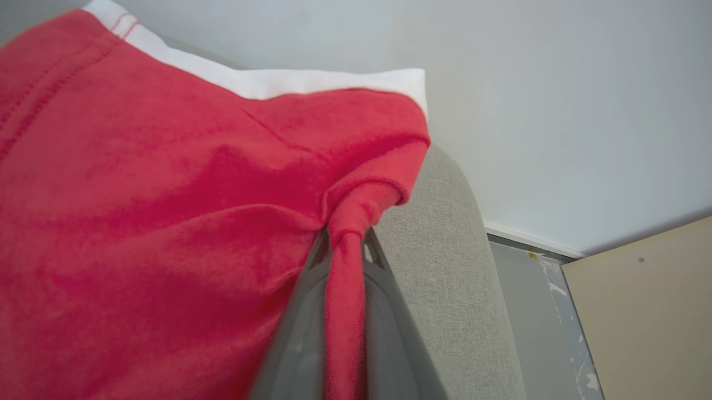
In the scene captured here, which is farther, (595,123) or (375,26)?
(595,123)

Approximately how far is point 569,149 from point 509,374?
1.397ft

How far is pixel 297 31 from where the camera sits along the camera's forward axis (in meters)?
0.313

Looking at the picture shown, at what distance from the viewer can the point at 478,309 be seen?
208 millimetres

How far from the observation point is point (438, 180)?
27.7 centimetres

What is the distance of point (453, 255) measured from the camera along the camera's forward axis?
0.226m

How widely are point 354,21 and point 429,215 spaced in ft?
0.787

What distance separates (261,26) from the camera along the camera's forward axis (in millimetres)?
309

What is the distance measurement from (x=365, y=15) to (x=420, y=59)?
0.084 metres

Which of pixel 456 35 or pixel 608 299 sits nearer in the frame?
pixel 456 35

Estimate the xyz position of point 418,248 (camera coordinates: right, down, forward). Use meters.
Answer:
(0.047, 0.021, 0.211)

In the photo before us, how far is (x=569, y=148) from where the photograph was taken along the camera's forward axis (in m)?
0.445

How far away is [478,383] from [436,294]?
6.1 cm

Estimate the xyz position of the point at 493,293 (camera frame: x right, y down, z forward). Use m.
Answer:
(0.112, 0.060, 0.225)

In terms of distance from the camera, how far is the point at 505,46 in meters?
0.319

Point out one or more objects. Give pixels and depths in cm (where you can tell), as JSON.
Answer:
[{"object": "grey floor", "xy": [534, 311]}, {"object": "beige panel", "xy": [651, 311], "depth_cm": 60.4}]

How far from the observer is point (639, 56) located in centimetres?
31.7

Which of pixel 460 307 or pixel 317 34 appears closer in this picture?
pixel 460 307
